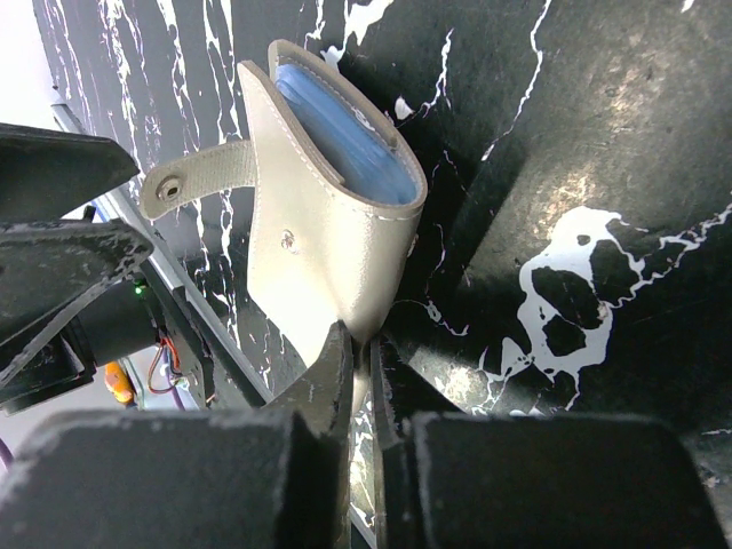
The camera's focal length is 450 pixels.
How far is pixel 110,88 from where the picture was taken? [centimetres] approximately 31.3cm
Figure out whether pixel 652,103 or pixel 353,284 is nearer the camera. pixel 652,103
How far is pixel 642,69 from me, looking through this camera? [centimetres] approximately 7.4cm
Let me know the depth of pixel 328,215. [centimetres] approximately 10.9cm
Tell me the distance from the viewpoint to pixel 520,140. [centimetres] approximately 9.5cm
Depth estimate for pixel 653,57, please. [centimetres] approximately 7.3cm
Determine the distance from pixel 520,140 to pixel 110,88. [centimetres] approximately 32.5cm
